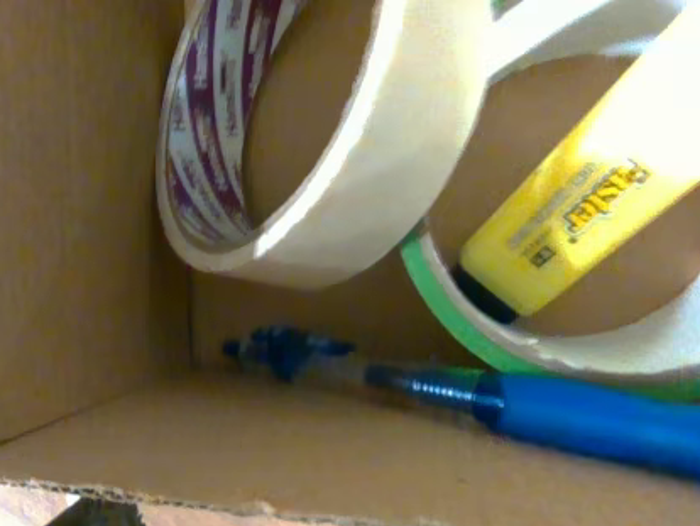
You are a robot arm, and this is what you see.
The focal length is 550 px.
**If I tell someone standing where the camera is to look right of the blue pen at (697, 442) to find the pale tape roll at (359, 202), is that correct advice?**
No

**If I draw an arrow from the gripper to the blue pen at (697, 442), does it point left or right?**
Right

